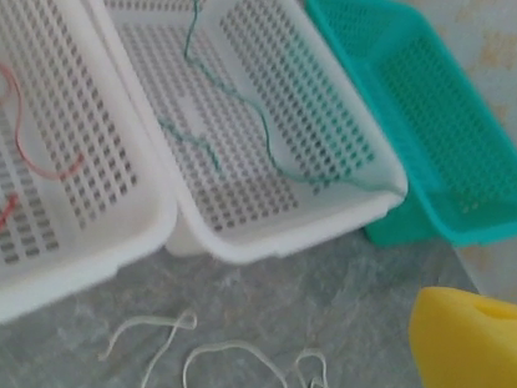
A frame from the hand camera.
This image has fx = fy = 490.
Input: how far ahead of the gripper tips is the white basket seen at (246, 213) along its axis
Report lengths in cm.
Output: 33.1 cm in the pointing direction.
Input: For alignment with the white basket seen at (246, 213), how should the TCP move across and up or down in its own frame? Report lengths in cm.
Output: Move 5.3 cm to the right and 21.5 cm down.
